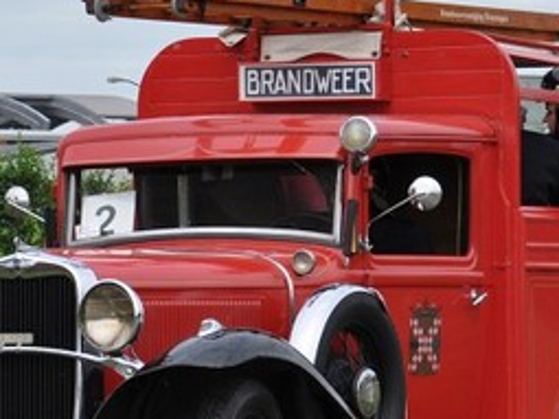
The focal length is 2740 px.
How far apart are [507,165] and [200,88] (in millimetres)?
1833

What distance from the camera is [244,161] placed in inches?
465

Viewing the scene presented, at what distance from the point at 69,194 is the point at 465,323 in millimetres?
1894

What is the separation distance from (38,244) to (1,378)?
5.97m

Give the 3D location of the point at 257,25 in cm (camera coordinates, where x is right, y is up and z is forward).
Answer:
(-10, 86, 1277)

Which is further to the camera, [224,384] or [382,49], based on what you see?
[382,49]

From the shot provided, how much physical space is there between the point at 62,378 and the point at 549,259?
2.74 m

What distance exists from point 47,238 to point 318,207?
1.52 m

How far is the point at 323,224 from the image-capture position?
11.7m

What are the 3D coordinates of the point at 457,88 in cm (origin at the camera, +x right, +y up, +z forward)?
(80, 54, 1238)

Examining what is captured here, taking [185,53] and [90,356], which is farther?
[185,53]

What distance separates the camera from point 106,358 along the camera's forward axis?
10495 millimetres

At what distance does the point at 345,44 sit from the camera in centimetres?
1259

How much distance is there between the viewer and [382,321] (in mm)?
11374

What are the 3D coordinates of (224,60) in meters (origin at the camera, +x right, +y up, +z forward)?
(-0.26, 0.72, 13.24)

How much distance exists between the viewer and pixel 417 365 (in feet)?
38.6

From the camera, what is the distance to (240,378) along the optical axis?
34.7 ft

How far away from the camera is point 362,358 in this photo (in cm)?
1140

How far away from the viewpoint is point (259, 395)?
34.8 ft

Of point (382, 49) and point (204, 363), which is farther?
point (382, 49)

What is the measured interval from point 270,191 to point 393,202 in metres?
0.62
